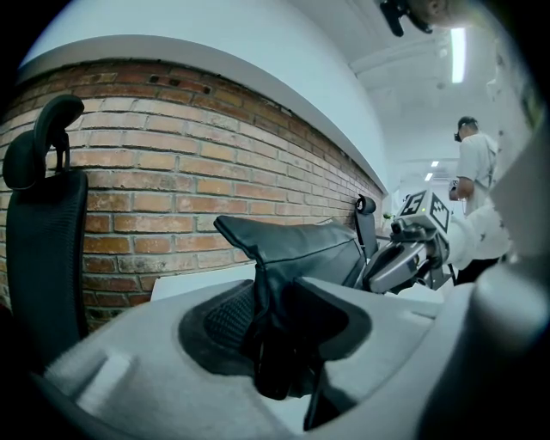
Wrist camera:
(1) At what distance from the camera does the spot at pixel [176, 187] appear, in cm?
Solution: 31.5 cm
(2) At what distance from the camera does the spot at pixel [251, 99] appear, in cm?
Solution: 41.7 cm
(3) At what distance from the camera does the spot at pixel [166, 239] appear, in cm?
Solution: 30.6 cm
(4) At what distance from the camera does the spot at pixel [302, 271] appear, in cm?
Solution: 11.5 cm
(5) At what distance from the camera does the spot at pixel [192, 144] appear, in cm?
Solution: 32.5 cm
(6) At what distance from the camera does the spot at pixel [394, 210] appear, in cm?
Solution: 221.8 cm
